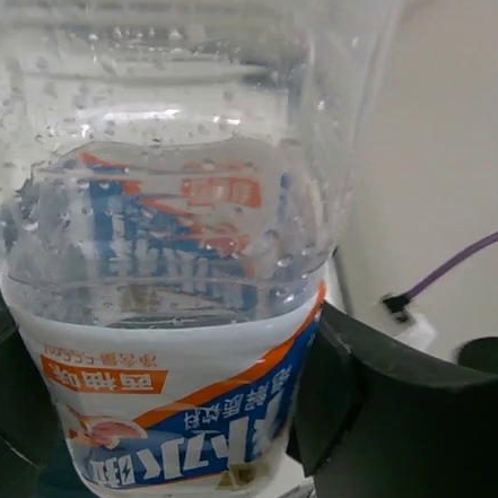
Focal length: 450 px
- blue-white-label bottle position in the image: (180, 333)
